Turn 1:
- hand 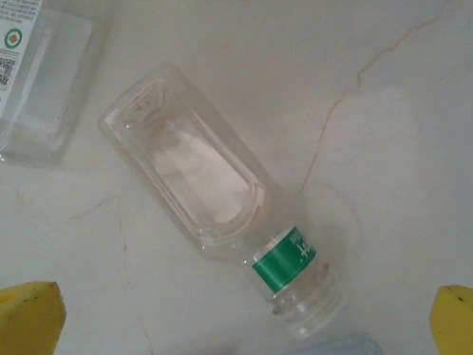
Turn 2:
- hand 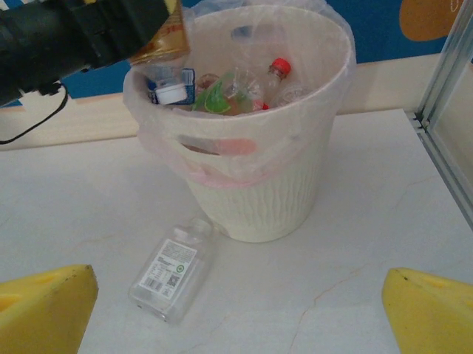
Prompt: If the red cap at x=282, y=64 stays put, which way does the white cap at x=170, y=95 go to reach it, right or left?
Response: Right.

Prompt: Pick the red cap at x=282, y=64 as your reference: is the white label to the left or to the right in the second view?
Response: Left.

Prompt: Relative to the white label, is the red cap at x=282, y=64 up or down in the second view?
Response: Up.

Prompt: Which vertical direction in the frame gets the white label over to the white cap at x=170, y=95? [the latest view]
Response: Up.

